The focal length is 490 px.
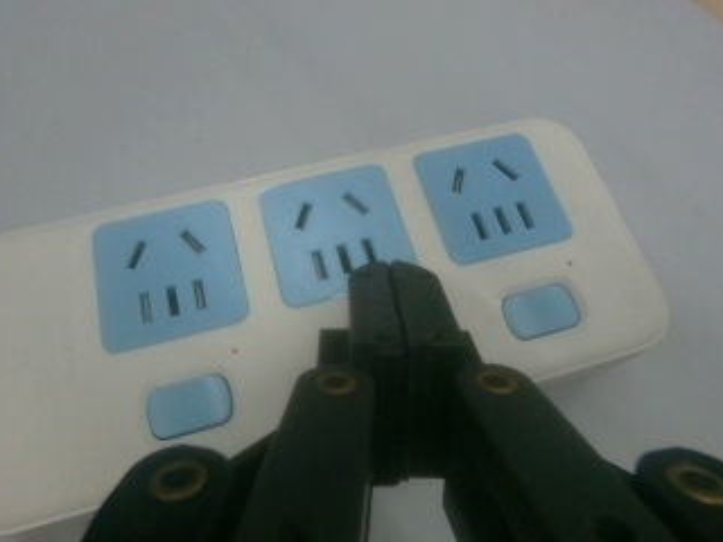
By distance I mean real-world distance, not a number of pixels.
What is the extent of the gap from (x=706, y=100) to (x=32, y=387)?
234 mm

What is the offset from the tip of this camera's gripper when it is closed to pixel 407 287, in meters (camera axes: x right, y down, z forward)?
(0.003, -0.003, -0.024)

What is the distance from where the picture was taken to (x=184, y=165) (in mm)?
162

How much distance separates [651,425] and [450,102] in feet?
0.399

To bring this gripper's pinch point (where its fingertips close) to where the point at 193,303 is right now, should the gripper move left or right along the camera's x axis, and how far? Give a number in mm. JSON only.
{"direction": "left", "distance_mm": 44}

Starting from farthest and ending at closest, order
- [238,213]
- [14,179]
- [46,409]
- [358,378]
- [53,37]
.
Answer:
1. [53,37]
2. [14,179]
3. [238,213]
4. [46,409]
5. [358,378]

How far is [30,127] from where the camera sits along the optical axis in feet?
0.537

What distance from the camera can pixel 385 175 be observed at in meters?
0.131

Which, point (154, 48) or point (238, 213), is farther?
point (154, 48)

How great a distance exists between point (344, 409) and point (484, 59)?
16.4 cm

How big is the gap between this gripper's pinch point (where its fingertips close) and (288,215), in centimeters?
3.3

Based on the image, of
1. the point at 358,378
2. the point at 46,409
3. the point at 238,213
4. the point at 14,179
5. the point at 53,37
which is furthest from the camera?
the point at 53,37

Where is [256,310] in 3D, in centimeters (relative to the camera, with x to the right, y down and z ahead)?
(-2.5, 0.9, 11.4)

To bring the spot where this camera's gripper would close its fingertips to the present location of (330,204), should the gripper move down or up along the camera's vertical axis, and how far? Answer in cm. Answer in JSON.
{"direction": "up", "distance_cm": 2.4}

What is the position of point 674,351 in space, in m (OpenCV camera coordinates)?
(0.093, 0.024, 0.148)

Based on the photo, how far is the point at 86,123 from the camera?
0.166 meters

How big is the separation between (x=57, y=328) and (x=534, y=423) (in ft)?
0.339

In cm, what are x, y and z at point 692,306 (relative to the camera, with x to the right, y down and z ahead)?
(10.2, 1.1, 15.4)

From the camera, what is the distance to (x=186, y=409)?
10.5cm

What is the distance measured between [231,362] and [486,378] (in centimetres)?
6.0

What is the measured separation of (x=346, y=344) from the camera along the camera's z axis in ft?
0.284

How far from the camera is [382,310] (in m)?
0.084

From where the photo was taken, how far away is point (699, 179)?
0.173 meters

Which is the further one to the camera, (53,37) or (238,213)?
(53,37)

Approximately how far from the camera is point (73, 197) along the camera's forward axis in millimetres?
155

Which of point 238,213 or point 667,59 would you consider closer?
point 238,213
